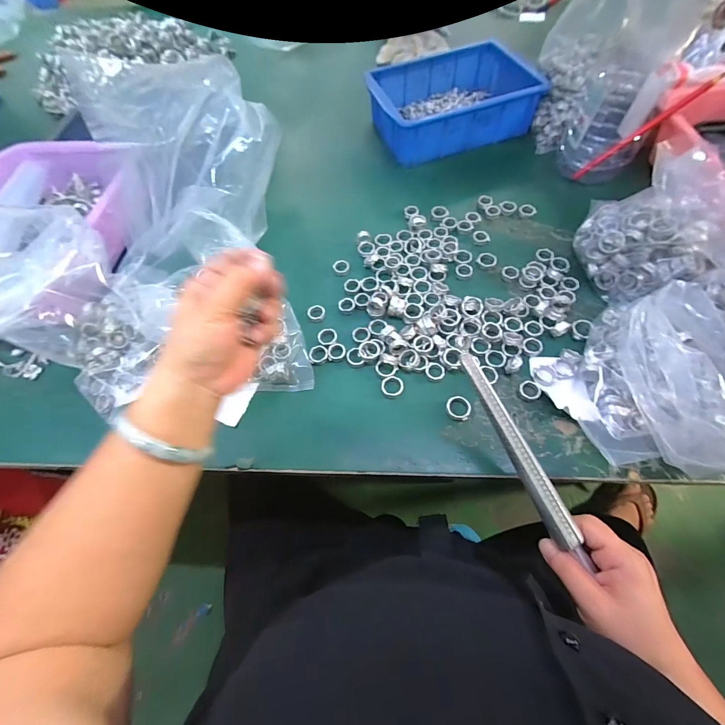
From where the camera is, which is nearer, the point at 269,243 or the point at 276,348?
the point at 276,348

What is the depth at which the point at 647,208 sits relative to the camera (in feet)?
1.21

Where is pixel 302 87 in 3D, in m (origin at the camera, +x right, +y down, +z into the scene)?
(-0.122, -0.561, 0.688)

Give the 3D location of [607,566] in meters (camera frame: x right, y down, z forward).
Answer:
(0.194, 0.162, 0.267)

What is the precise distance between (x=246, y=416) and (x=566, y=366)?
0.35 meters

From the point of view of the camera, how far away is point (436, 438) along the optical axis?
0.34 m

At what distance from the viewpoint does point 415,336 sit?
38.2 centimetres

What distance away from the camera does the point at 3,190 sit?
46.2 cm

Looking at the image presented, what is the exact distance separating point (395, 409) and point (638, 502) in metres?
0.89

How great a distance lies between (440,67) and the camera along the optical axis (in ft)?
1.85

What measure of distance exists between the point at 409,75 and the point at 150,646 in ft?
4.39

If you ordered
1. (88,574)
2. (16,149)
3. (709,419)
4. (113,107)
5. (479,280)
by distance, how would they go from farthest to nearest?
1. (16,149)
2. (479,280)
3. (113,107)
4. (709,419)
5. (88,574)

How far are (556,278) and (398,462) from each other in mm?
289

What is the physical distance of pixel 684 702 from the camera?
197mm

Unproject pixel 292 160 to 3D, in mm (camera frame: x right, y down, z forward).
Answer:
(-112, -322, 537)

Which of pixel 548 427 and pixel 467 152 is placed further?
pixel 467 152

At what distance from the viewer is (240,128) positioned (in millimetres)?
355

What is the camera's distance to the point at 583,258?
1.326 feet

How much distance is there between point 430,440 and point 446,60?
62.3 centimetres

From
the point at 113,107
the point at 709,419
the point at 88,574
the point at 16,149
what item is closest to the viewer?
the point at 88,574

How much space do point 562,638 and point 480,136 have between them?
614 mm

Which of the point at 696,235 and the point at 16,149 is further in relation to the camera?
the point at 16,149

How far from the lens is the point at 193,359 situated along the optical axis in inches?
8.82
